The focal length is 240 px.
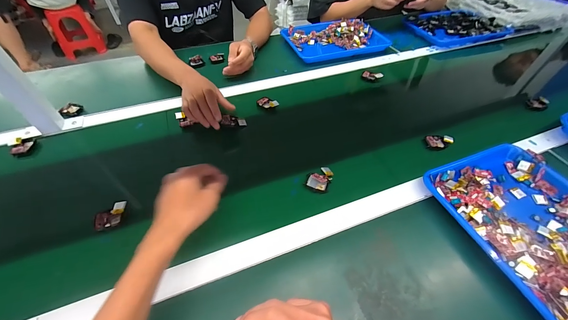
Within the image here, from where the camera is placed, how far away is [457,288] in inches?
14.10

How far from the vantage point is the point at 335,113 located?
86.9 centimetres

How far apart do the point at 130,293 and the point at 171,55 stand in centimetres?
57.1

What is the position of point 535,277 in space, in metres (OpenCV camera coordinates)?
(0.351, 0.165, 0.337)

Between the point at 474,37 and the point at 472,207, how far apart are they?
2.525 ft

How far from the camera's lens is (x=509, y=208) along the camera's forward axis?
0.423 m

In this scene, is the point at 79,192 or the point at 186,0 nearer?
the point at 79,192

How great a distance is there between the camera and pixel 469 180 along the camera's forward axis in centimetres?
43.6

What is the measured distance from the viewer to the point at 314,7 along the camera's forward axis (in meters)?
1.010

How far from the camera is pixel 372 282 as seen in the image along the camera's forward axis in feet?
1.149

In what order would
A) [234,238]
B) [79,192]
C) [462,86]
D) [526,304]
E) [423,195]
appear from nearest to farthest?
[526,304], [423,195], [234,238], [79,192], [462,86]

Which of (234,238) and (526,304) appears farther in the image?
(234,238)

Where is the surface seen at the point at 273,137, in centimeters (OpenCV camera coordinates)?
(-3.2, -7.2, 75.7)

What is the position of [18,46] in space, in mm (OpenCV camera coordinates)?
(-1985, -847, 1798)

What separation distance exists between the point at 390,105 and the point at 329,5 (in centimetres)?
78.1

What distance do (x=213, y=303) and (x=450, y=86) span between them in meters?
1.617

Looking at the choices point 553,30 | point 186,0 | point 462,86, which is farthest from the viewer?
point 462,86

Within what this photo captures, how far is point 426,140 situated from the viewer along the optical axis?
1.772 feet

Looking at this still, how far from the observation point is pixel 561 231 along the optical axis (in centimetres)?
39.5

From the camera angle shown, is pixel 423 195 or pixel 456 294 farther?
pixel 423 195

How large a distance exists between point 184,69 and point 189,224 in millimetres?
438

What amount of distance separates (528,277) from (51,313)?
0.666 metres

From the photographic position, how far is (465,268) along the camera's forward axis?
1.226 feet
